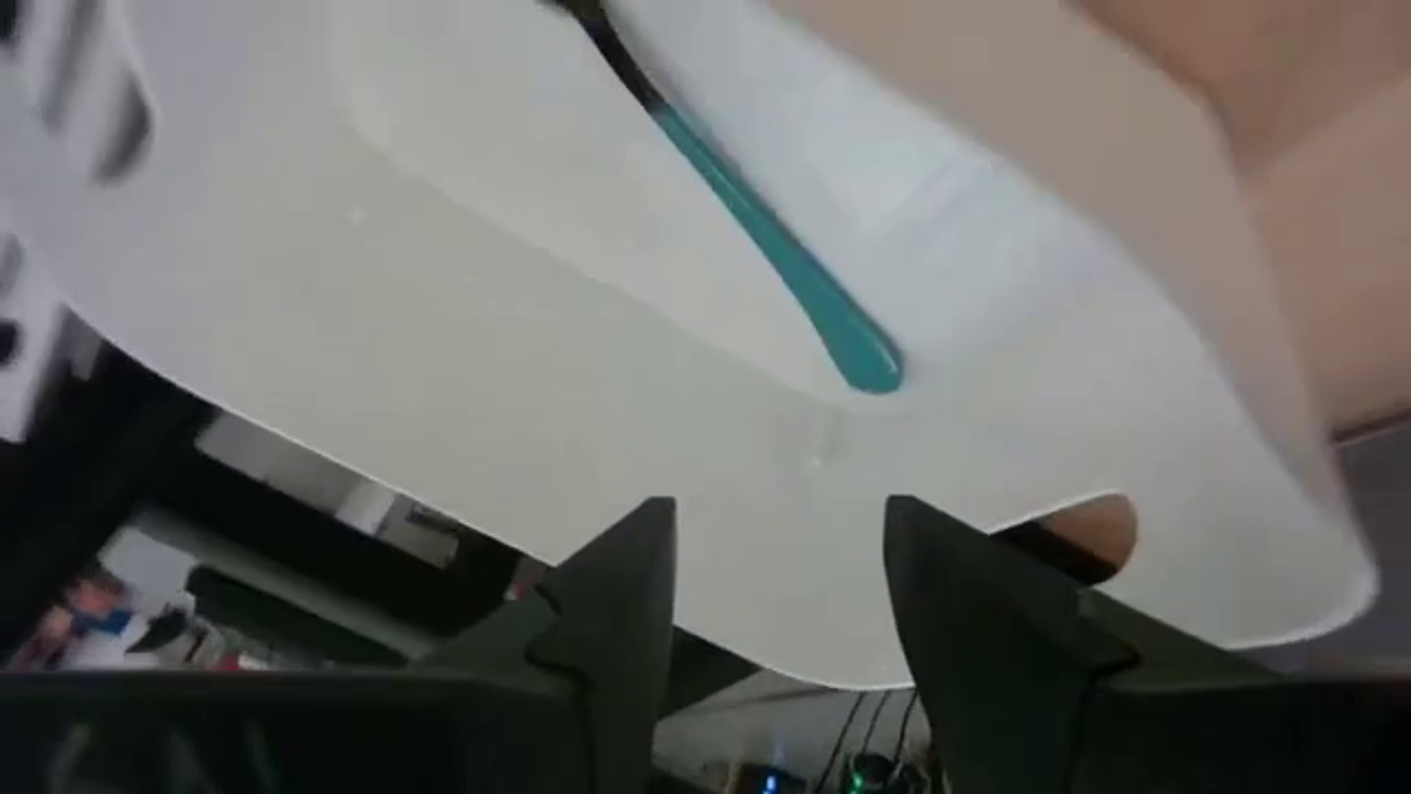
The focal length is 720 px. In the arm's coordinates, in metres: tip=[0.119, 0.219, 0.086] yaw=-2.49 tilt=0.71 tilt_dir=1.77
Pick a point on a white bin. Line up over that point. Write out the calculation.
White bin: at (552, 331)
Where the gripper would land: (885, 217)
Gap right in the picture: about -0.073 m
Gap up in the picture: about -0.043 m
Picture right, in the arm's axes = (cos(yaw), sin(yaw)) = (cos(-2.49), sin(-2.49)) = (-0.795, -0.606)
Picture up, in the arm's axes = (-sin(yaw), cos(yaw)) = (0.606, -0.795)
Move = gap right * picture right + gap up * picture up = -0.073 * (-0.795, -0.606) + (-0.043) * (0.606, -0.795) = (0.032, 0.078) m
Goal = tip + move = (0.119, 0.219) + (0.032, 0.078) = (0.151, 0.297) m
Length of the move = sqrt(0.032^2 + 0.078^2) = 0.084 m
Lined up before moving (within 0.02 m)? 0.084 >= 0.02, so no
